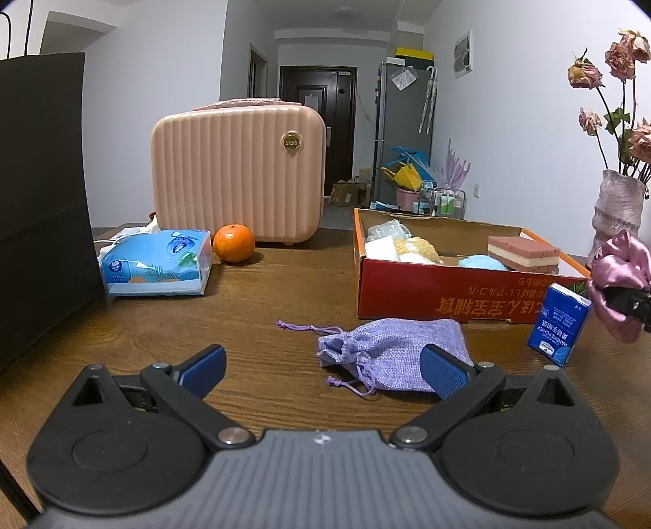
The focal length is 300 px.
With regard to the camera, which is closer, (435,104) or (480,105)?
(480,105)

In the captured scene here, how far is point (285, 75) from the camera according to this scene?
13.147 feet

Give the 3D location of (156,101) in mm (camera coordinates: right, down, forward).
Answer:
(-1595, -1623, 2237)

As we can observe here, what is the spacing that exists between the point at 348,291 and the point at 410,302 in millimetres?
96

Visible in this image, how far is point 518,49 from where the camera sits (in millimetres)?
995

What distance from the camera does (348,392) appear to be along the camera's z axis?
23.0 cm

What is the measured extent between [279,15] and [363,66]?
153.9 centimetres

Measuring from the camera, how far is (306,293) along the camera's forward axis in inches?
14.77

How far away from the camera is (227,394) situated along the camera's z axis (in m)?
0.219

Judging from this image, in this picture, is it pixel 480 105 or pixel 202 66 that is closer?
pixel 480 105

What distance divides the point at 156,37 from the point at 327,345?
3.320 m

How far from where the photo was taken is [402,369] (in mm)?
221

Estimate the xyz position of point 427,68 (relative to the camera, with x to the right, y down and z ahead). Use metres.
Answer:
(1.038, -2.042, 2.426)

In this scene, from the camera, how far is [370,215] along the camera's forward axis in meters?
0.502

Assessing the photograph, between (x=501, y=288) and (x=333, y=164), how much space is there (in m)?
4.627

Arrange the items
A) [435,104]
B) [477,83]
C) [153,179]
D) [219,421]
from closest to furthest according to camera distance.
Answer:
[219,421] → [153,179] → [477,83] → [435,104]

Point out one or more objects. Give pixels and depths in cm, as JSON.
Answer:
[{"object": "blue tissue packet", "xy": [560, 328], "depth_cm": 23.8}, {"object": "lilac drawstring pouch", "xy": [391, 350], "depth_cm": 23.4}]

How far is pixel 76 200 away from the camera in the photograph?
0.272 m
